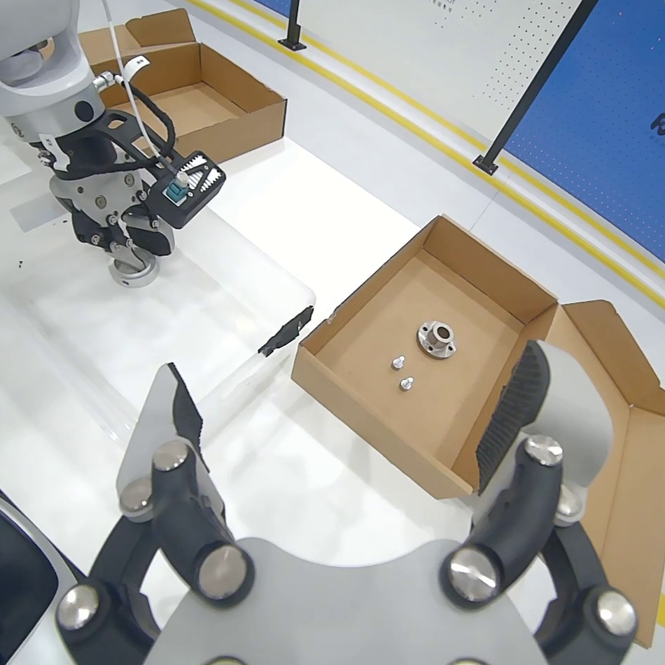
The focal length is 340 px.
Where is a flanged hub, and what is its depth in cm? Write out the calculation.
Position in the image: (439, 337)
Edges: (433, 321), (439, 359)
Apparent size = √((439 − 433)² + (359 − 321)²) = 38 px
Real size ≈ 4.9 cm
Depth = focal length × real size / apparent size = 340 × 4.9 / 38 = 43.8 cm
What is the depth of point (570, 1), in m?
1.22
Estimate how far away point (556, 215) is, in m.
1.77
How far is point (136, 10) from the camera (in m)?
1.66
